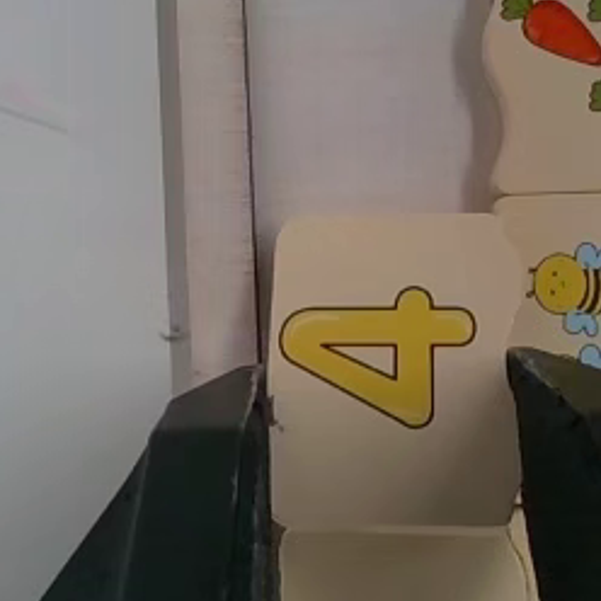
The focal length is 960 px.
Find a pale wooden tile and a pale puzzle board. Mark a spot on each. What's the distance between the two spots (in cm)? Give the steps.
Pale wooden tile: pixel (386, 396), depth ≈ 10.0 cm
Pale puzzle board: pixel (209, 100), depth ≈ 11.7 cm
Offset in the image plane ≈ 4.0 cm
Depth offset = 11.7 - 10.0 = 1.7 cm
Distance = √(offset in the image plane² + depth offset²) = √(4.0² + 1.7²) = 4.3 cm
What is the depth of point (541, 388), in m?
0.09
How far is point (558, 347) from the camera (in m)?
0.11
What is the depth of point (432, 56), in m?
0.11
